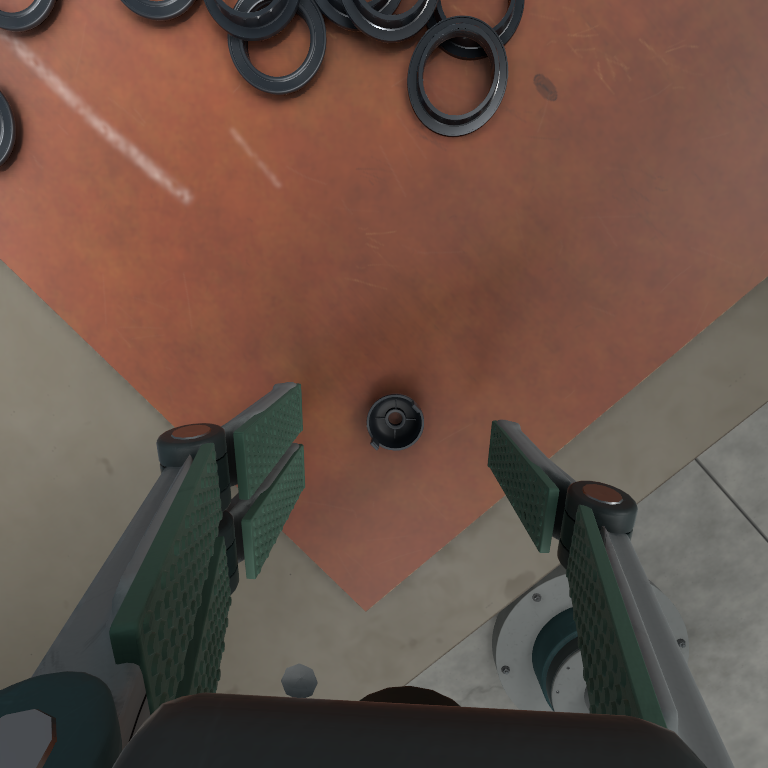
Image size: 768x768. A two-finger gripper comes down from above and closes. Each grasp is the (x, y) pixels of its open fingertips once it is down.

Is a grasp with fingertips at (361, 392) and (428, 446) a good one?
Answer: Yes

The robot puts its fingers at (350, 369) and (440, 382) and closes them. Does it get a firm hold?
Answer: No

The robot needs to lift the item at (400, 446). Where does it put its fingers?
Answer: [[350, 417], [439, 419]]

